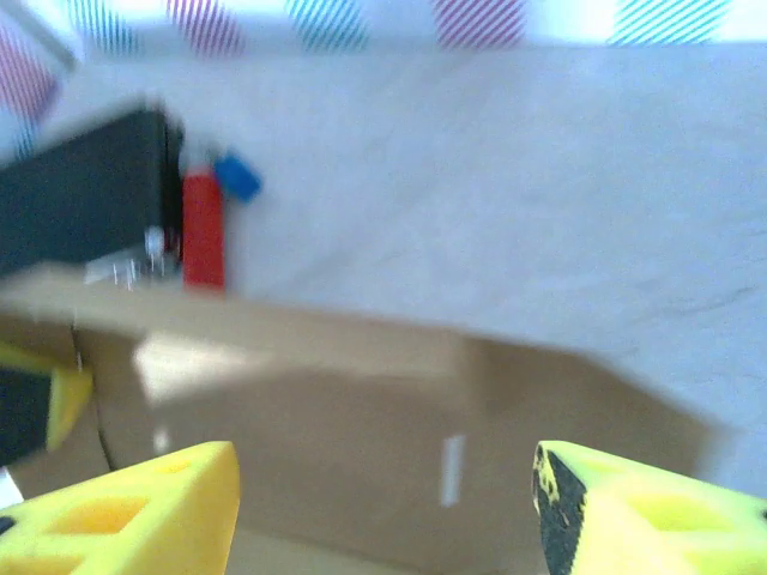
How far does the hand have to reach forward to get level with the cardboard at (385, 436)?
About 0.097 metres.

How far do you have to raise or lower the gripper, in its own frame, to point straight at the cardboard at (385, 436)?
0.084 metres down.

